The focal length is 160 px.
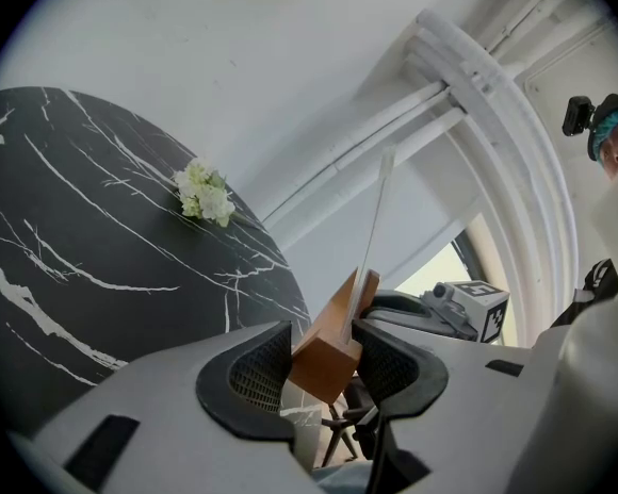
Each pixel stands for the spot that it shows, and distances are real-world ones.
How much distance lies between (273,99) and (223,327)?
0.773 metres

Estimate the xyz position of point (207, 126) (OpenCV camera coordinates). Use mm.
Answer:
(-362, -420, 434)

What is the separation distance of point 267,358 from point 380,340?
55 mm

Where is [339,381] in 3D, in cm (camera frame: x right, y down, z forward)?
(1.6, 7.6, 7.4)

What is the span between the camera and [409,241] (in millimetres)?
876

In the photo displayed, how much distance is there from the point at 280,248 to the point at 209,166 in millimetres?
559

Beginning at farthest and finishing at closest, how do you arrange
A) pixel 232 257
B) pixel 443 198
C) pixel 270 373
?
pixel 443 198
pixel 232 257
pixel 270 373

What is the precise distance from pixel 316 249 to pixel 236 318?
74.2 centimetres

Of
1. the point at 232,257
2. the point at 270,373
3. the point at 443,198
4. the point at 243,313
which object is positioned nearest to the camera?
the point at 270,373

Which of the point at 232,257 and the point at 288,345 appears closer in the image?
the point at 288,345

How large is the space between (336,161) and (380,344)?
2.510ft

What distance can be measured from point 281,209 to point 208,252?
533mm

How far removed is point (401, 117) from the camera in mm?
597

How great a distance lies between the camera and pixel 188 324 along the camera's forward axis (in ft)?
0.517

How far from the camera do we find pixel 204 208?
26.4 centimetres

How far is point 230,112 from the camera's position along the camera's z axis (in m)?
0.448

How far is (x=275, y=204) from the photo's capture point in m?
0.756

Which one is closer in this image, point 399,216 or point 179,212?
point 179,212

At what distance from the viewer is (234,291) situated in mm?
261

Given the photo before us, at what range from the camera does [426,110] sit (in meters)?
0.577

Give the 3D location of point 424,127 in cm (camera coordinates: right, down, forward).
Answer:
(58.4, -61.3, 59.0)

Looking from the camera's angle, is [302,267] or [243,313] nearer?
[243,313]

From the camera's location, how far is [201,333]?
16.4 centimetres
